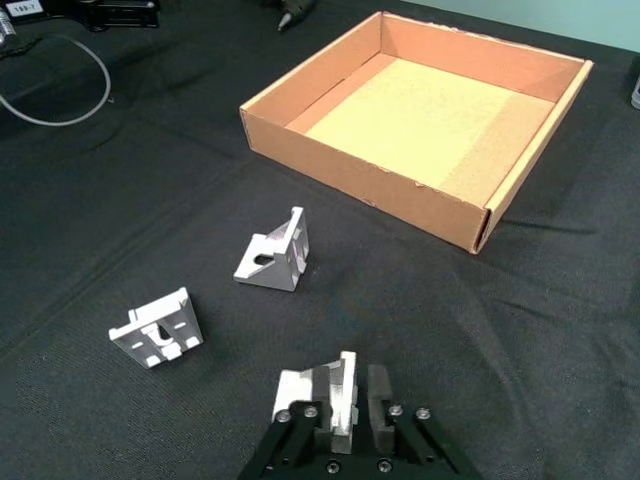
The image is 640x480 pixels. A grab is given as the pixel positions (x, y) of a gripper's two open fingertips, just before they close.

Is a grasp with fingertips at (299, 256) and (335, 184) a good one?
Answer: No

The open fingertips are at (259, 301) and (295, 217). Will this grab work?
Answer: Yes

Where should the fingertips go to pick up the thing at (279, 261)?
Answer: [[257, 302], [306, 220]]

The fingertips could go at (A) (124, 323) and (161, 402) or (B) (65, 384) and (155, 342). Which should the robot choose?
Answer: A

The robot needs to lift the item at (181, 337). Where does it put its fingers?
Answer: [[97, 382], [234, 311]]

